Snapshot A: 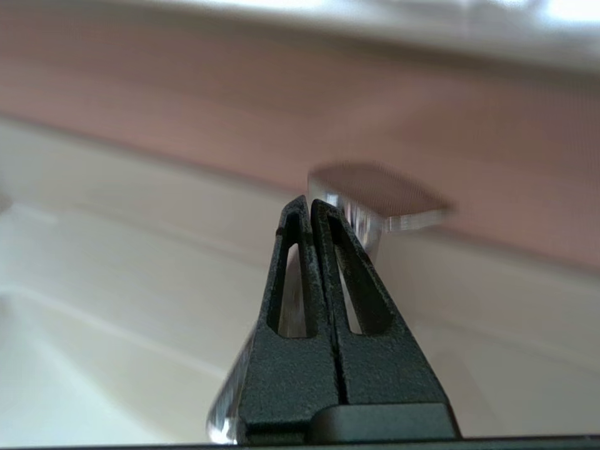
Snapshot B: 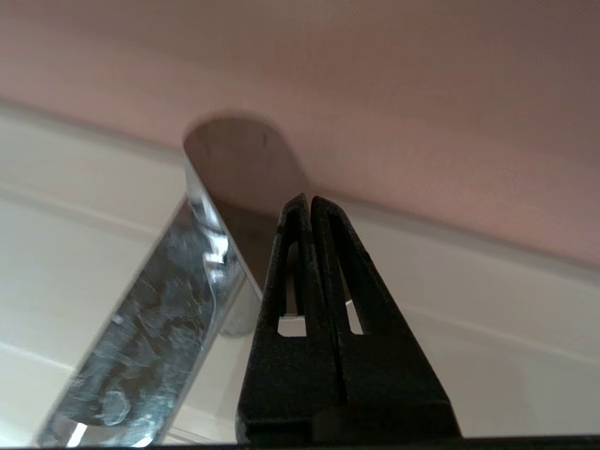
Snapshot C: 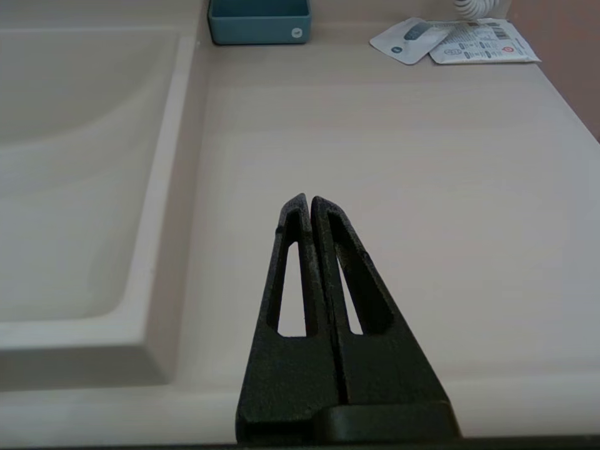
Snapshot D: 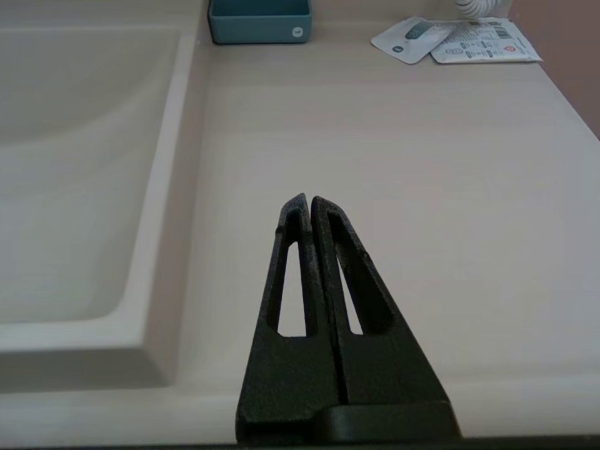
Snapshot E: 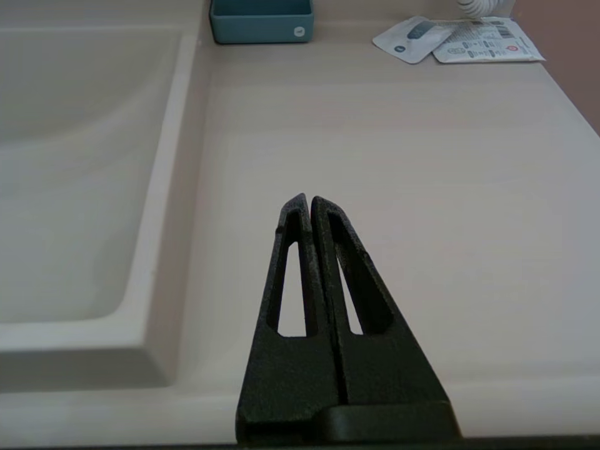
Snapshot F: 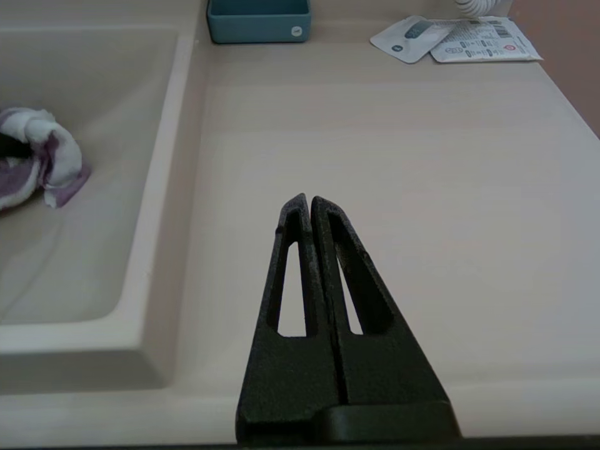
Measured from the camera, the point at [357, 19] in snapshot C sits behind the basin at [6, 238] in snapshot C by 0.149 m.
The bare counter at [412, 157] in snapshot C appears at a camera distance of 0.369 m.
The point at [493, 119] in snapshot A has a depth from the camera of 0.227 m.
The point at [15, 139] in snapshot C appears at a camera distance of 0.434 m.
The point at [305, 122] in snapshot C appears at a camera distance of 0.396 m.
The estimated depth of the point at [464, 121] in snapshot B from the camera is 0.195 m.
